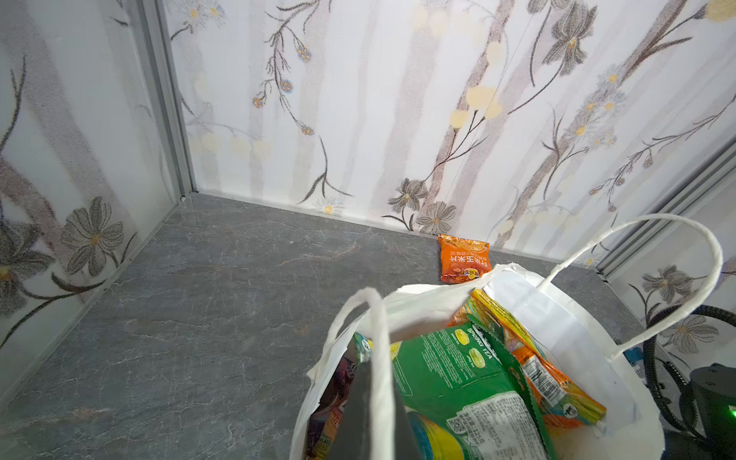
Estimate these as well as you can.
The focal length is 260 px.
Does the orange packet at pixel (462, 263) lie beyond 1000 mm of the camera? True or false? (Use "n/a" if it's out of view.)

false

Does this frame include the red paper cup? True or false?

false

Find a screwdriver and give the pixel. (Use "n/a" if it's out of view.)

n/a

